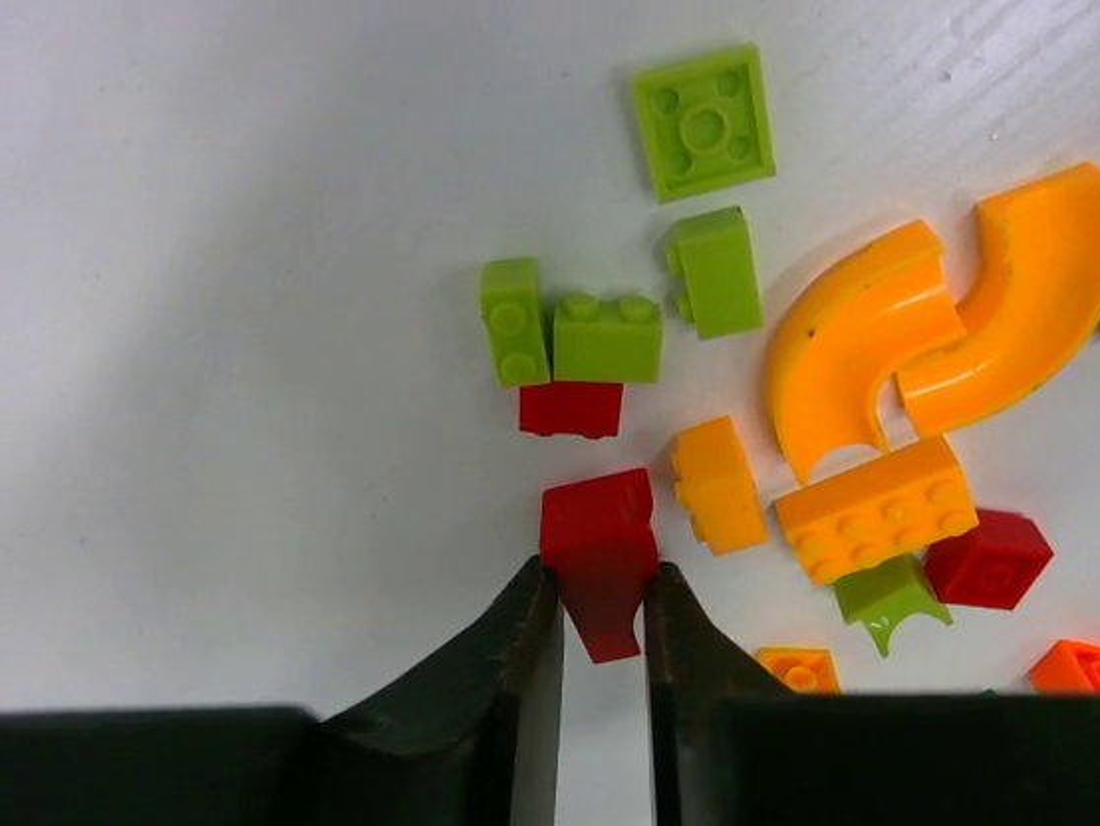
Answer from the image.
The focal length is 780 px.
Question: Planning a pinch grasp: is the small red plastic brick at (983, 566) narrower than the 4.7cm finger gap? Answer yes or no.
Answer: Yes

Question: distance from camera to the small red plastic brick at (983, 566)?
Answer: 14.2cm

